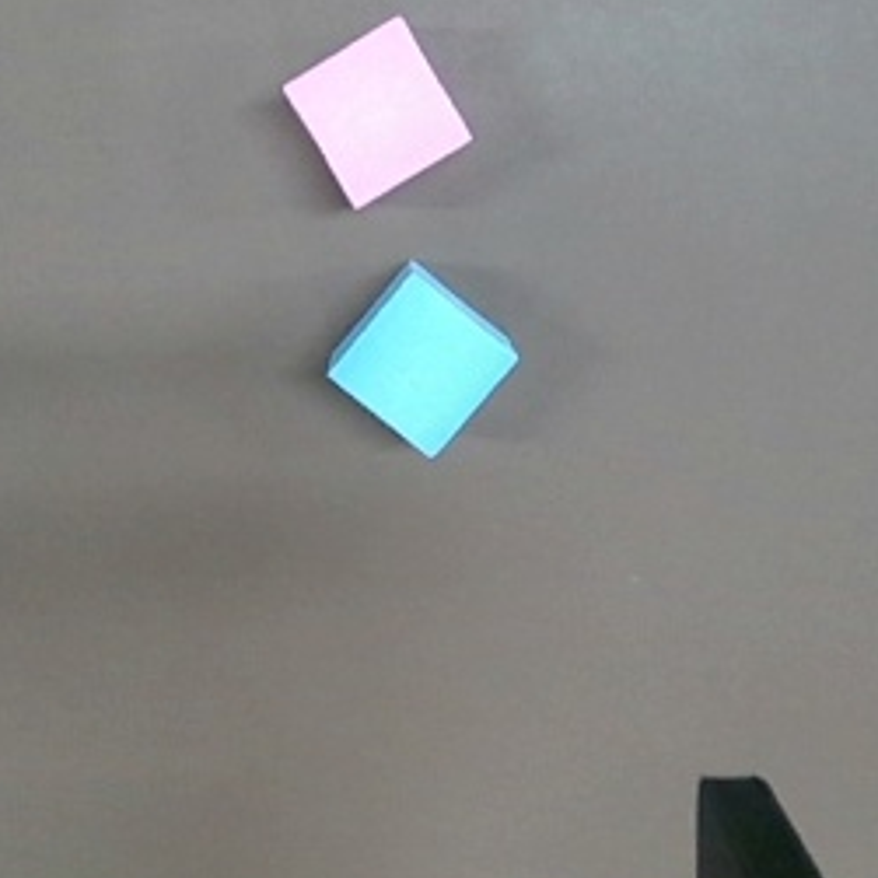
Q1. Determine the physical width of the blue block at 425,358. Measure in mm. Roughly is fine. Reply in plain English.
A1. Maybe 63 mm.

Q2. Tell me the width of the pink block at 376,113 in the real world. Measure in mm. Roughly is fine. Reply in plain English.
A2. It measures about 57 mm.

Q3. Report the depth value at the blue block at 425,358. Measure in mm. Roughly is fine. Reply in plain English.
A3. Estimated at 593 mm.

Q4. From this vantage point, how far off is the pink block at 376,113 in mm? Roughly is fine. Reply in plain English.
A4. Somewhere near 578 mm.

